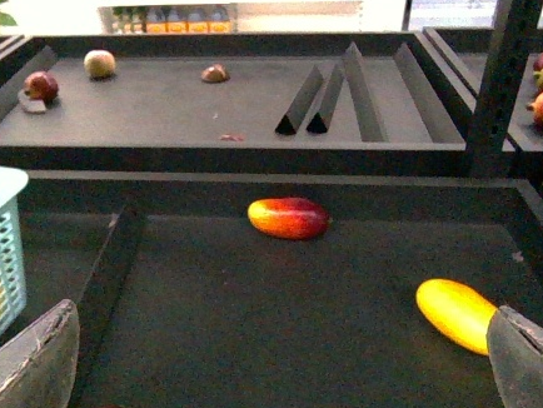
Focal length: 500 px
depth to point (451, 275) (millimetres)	715
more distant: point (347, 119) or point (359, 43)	point (359, 43)
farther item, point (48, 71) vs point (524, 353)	point (48, 71)
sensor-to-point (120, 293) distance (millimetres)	674
